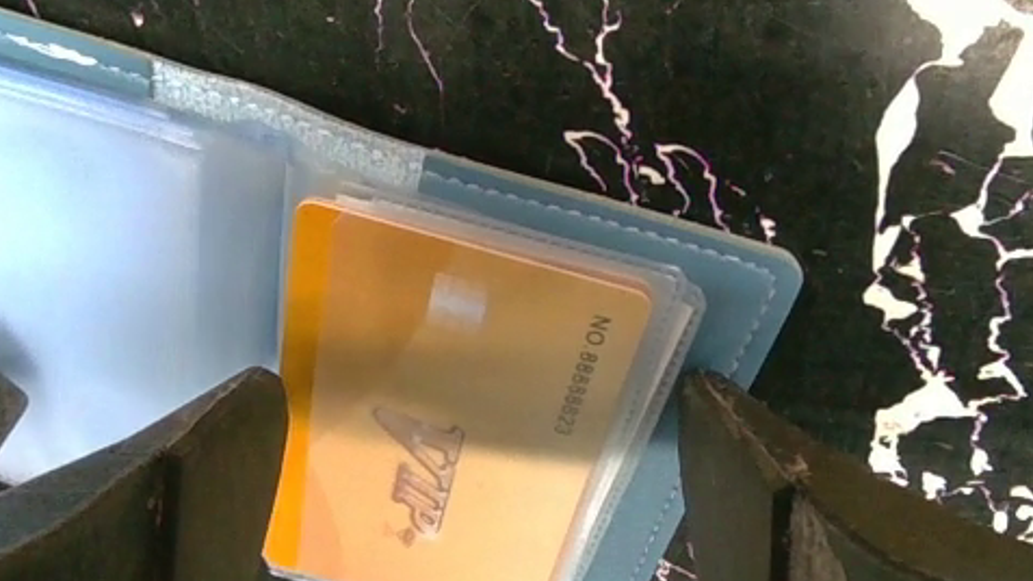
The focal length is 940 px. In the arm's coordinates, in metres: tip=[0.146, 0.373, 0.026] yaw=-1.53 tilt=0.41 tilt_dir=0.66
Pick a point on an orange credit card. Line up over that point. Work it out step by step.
Orange credit card: pixel (462, 345)
Spot straight below the gripper: (477, 383)
Error right in the image ≈ -0.003 m
Error up in the image ≈ 0.008 m
Image right, in the arm's axes = (cos(yaw), sin(yaw)) = (cos(-1.53), sin(-1.53)) = (0.041, -0.999)
Image up, in the arm's axes = (-sin(yaw), cos(yaw)) = (0.999, 0.041)
Move = error right × image right + error up × image up = -0.003 × (0.041, -0.999) + 0.008 × (0.999, 0.041) = (0.008, 0.003) m
New position = tip + move = (0.146, 0.373) + (0.008, 0.003) = (0.154, 0.376) m
Length of the move = √(0.008² + 0.003²) = 0.009 m
Lined up before the move (within 0.02 m)? 0.009 < 0.02, so yes
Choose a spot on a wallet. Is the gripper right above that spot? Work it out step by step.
Wallet: pixel (141, 233)
Spot straight below the gripper: (477, 383)
Error right in the image ≈ -0.055 m
Error up in the image ≈ 0.021 m
Image right, in the arm's axes = (cos(yaw), sin(yaw)) = (cos(-1.53), sin(-1.53)) = (0.041, -0.999)
Image up, in the arm's axes = (-sin(yaw), cos(yaw)) = (0.999, 0.041)
Move = error right × image right + error up × image up = -0.055 × (0.041, -0.999) + 0.021 × (0.999, 0.041) = (0.019, 0.056) m
New position = tip + move = (0.146, 0.373) + (0.019, 0.056) = (0.165, 0.429) m
Length of the move = √(0.019² + 0.056²) = 0.059 m
Lined up (within 0.02 m)? 0.059 ≥ 0.02, so no
